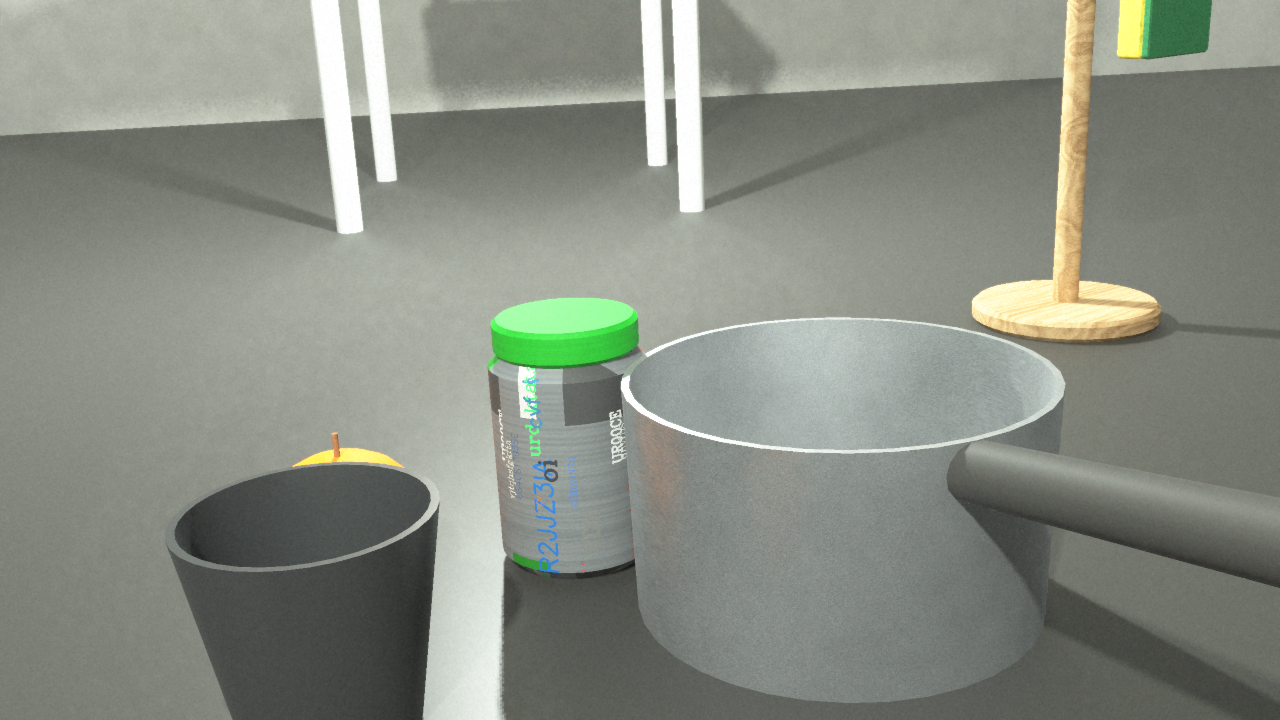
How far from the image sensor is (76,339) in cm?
96.4

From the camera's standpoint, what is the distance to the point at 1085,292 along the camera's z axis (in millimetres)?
905

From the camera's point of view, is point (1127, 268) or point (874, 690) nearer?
point (874, 690)

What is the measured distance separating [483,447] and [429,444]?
33 millimetres

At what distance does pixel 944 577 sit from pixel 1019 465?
0.060m

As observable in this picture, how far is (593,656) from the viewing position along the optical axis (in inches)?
18.59

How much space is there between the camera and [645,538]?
1.550ft

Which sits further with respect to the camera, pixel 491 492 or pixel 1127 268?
pixel 1127 268

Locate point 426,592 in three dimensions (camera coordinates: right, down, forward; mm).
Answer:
(-72, 78, 414)

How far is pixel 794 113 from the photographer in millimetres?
2317

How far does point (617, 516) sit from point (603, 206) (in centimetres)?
94.3

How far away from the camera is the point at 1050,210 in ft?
4.222

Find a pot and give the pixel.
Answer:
(879,525)

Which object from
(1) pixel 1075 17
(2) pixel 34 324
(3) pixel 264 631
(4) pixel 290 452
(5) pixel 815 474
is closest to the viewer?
(3) pixel 264 631

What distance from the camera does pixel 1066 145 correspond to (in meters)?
0.850

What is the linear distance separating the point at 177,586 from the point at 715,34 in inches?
91.69

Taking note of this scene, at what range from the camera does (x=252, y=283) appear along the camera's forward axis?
1.128 m

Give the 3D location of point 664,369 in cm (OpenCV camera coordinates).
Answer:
(1.1, 0.4, 53.3)
